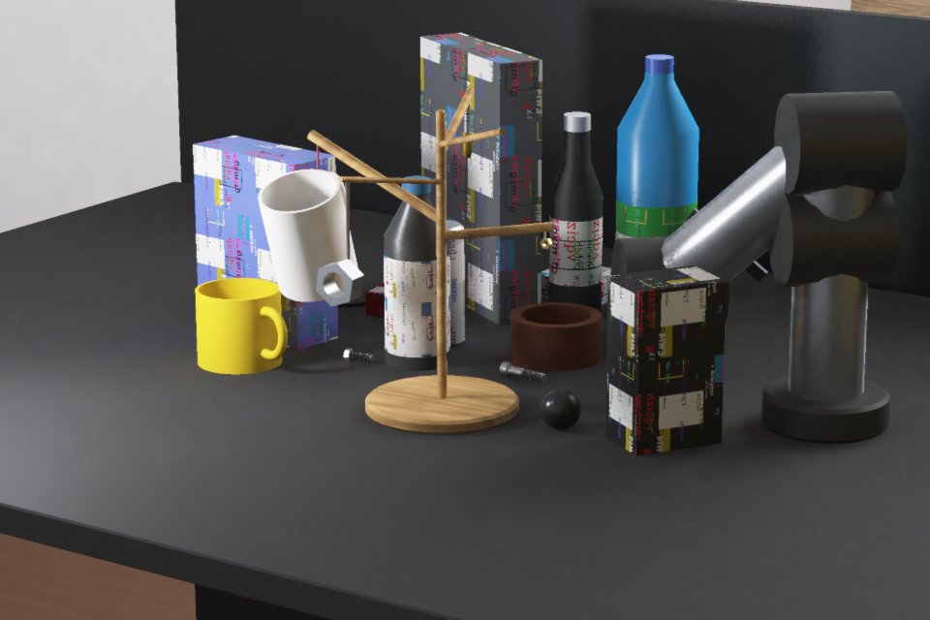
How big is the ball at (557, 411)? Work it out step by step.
Real span ≈ 4.0 cm
Edges: (546, 423), (575, 394)
Span in the image = √((575 − 546)² + (423 − 394)²) = 41 px
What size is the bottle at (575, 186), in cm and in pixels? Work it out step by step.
Real span ≈ 21.6 cm
Edges: (575, 112), (575, 303)
Span in the image = 303 − 112 = 191 px
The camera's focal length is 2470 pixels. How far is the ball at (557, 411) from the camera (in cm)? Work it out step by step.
Distance = focal length × real span / span in the image = 2470 × 4.0 / 41 = 241.0 cm
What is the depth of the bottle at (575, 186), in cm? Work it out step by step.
Distance = focal length × real span / span in the image = 2470 × 21.6 / 191 = 279.3 cm
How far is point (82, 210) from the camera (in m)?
3.303
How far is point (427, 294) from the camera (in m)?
2.584
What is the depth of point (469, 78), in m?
2.760
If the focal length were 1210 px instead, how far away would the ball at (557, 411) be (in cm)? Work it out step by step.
Distance = focal length × real span / span in the image = 1210 × 4.0 / 41 = 118.0 cm
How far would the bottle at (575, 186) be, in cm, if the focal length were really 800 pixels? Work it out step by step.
Distance = focal length × real span / span in the image = 800 × 21.6 / 191 = 90.5 cm
